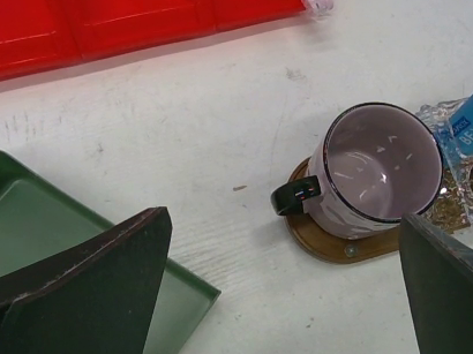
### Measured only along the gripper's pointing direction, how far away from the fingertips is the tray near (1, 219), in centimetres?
11.0 centimetres

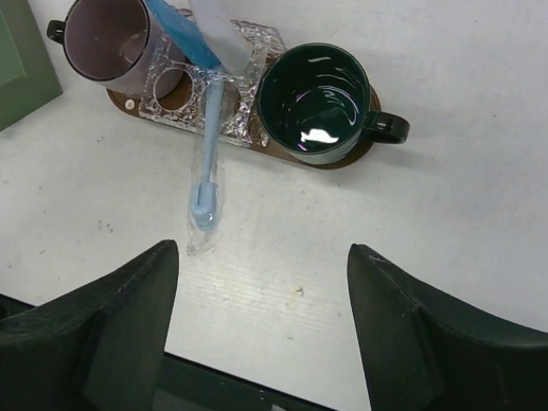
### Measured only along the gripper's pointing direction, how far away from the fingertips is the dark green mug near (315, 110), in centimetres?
24.5 centimetres

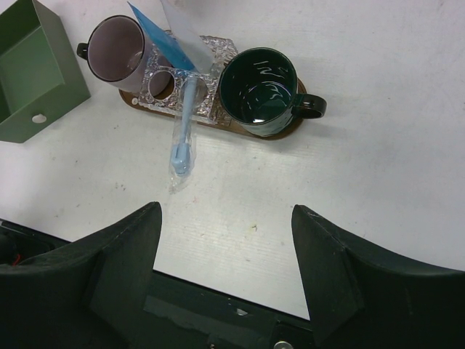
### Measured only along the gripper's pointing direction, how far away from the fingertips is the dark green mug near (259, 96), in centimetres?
25.4 centimetres

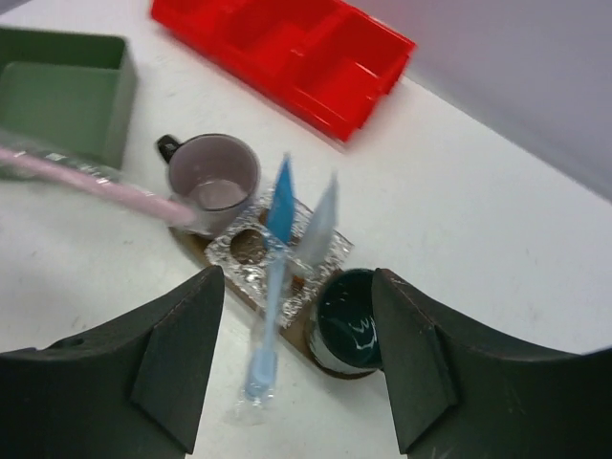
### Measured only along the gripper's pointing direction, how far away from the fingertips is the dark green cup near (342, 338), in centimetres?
8.9 centimetres

